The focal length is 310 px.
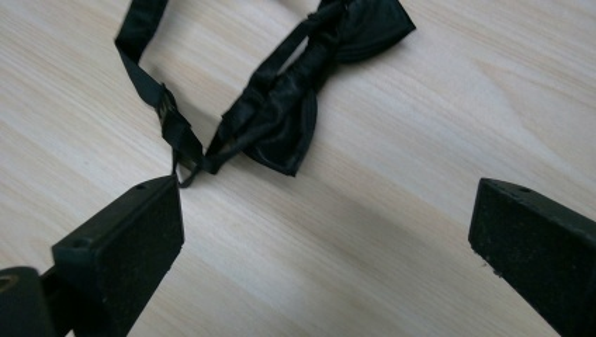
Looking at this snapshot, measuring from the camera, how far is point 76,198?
165mm

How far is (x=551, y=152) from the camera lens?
0.137 m

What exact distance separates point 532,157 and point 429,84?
5.7 centimetres

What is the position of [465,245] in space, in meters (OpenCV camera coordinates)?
(0.077, 0.035, 0.139)

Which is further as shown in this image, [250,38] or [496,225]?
[250,38]

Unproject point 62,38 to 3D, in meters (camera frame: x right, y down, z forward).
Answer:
(-0.134, -0.074, 0.173)

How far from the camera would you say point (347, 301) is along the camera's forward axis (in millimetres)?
145

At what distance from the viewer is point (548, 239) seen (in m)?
0.066

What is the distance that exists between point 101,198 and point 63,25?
0.103 m

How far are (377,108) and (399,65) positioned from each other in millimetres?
24

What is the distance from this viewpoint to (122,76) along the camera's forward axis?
6.56 inches

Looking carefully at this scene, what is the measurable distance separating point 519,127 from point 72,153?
228mm

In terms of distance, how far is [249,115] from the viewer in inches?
5.49

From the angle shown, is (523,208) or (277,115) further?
(277,115)

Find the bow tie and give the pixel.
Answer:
[295, 106]

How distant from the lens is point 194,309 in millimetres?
154

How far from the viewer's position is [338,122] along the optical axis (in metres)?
0.150

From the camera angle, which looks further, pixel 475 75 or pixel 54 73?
pixel 54 73
